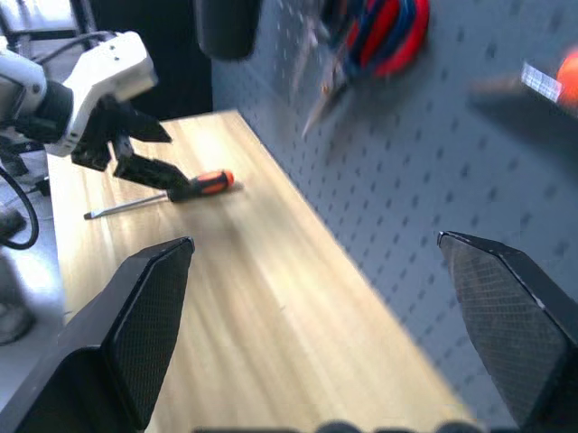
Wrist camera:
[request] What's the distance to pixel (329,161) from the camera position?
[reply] 40.2 cm
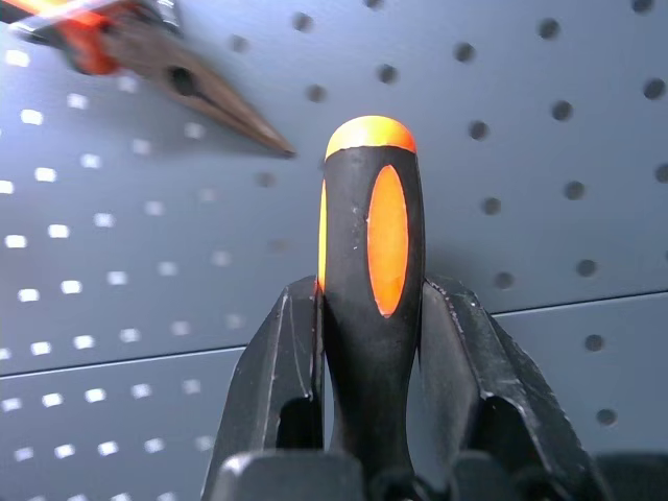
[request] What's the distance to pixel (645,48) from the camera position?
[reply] 12.9 cm
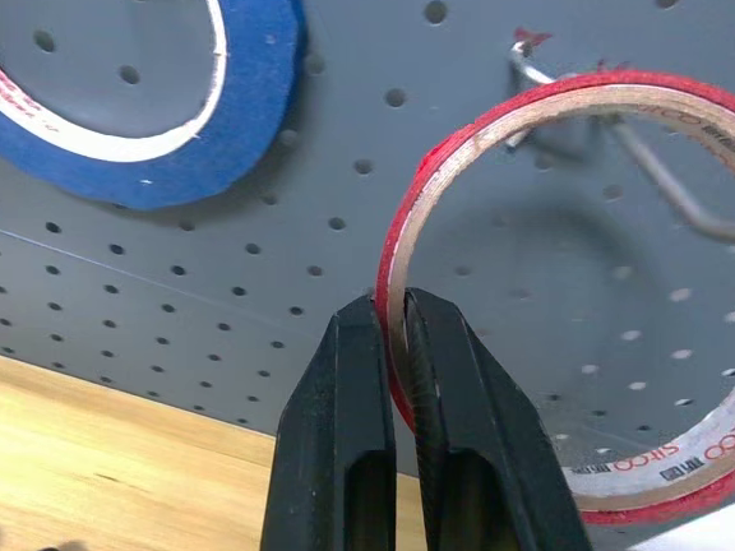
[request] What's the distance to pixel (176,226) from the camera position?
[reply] 18.4 cm
